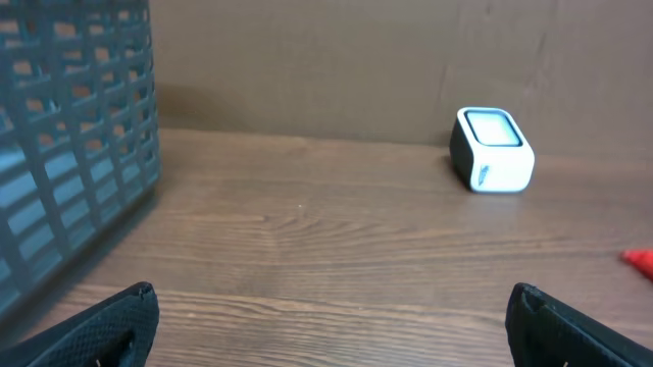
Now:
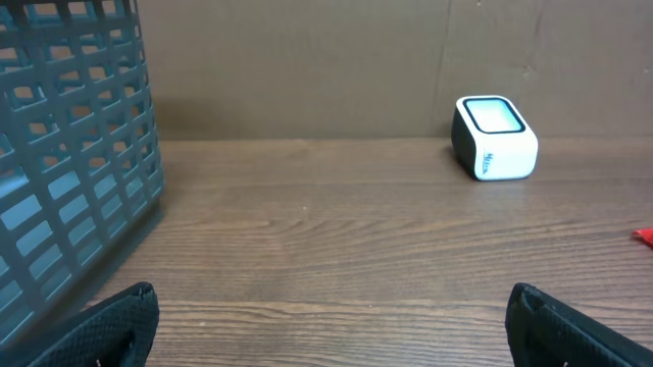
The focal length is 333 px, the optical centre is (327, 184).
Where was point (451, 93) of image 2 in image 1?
[452, 103]
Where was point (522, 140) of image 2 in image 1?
[520, 154]
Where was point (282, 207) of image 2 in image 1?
[277, 203]
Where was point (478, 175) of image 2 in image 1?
[473, 187]
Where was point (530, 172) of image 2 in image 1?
[524, 187]
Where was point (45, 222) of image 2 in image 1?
[39, 202]
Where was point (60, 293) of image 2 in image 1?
[48, 274]
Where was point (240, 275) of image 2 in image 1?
[232, 269]
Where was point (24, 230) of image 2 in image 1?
[17, 209]
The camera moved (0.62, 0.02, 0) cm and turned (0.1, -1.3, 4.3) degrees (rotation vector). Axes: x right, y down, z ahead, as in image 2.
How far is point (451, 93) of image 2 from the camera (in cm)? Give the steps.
Match in image 1: (452, 103)
Lens distortion: small
With the camera's turn undone = (452, 103) rotated by (-0.1, 1.3, -4.3) degrees = (454, 93)
Disparity in x = 454 - 451 = 3 px, too small to triangulate
Estimated depth: about 57.5 cm
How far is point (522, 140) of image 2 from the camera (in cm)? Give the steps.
Match in image 1: (520, 154)
Lens distortion: small
With the camera's turn undone = (520, 154) rotated by (-0.1, 1.3, -4.3) degrees = (527, 139)
Disparity in x = 527 - 522 = 5 px, too small to triangulate
Estimated depth: about 45.0 cm
